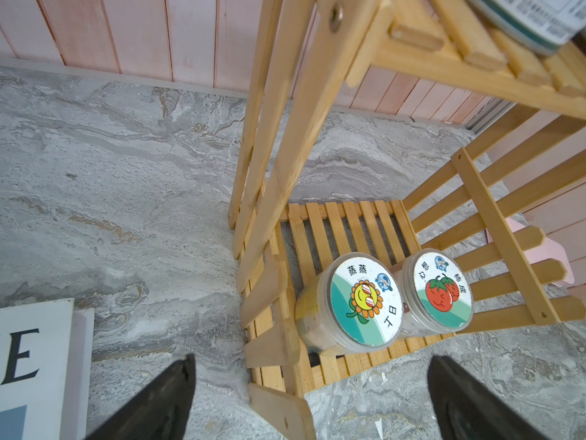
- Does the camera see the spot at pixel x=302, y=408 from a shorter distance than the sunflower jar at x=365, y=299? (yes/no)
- yes
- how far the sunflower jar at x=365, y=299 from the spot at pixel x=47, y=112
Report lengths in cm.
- roughly 42.1 centimeters
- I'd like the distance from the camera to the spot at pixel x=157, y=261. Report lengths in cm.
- I'd estimate 28.6 centimeters.
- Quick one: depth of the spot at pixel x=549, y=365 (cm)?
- It's about 38.3 centimeters away.
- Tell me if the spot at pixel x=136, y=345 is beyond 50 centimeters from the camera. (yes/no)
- no
